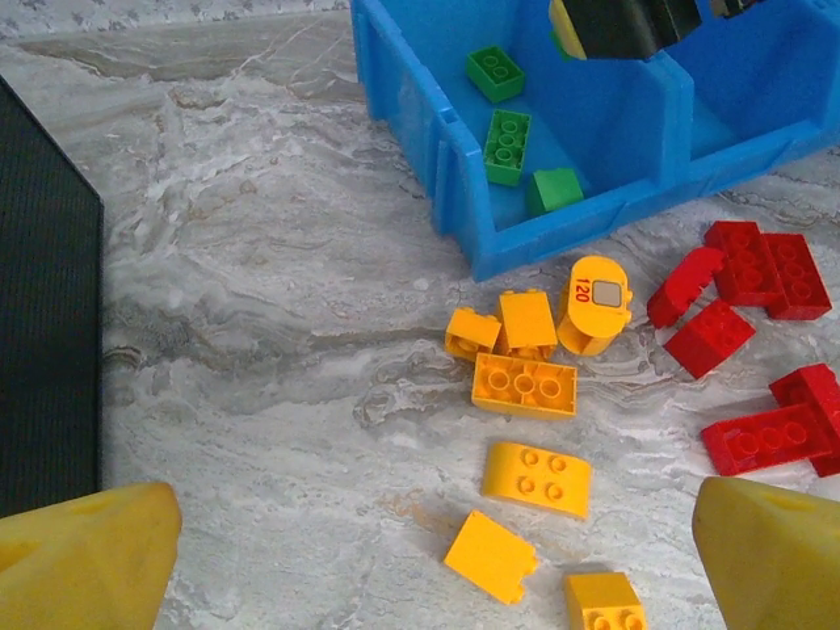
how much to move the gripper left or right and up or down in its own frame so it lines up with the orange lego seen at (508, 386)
0.049m to the right; 0.111m down
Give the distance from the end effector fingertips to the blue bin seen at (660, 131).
0.324m
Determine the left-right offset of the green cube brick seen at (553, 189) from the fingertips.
0.088m to the right
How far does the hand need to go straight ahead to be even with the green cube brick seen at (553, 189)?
0.314m
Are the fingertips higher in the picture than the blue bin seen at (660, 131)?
no
